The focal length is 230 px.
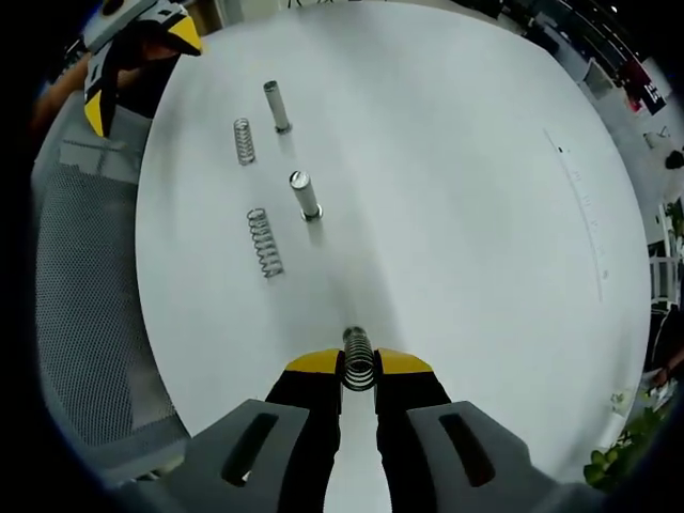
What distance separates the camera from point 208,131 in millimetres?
183

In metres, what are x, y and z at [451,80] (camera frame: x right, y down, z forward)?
(0.134, -0.232, 0.213)

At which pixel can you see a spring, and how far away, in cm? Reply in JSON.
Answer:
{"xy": [357, 352], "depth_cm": 11.8}

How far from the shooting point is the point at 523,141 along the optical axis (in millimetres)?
203

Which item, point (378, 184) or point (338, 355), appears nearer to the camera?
point (338, 355)

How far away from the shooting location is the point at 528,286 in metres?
0.170

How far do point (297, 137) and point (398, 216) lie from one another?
11.5cm

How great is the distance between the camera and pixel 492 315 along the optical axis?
16.4cm

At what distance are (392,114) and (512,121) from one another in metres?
0.183

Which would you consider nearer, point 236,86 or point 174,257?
point 174,257

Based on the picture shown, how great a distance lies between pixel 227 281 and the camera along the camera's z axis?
16.0cm

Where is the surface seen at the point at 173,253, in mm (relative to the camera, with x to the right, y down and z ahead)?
(-161, -1, 161)

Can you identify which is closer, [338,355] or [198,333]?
[338,355]

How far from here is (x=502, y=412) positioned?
14.7 centimetres

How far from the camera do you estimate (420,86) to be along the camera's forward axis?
0.205m

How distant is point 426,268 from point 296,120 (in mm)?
180

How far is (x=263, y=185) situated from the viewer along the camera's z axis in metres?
0.174

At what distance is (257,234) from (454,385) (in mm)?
203
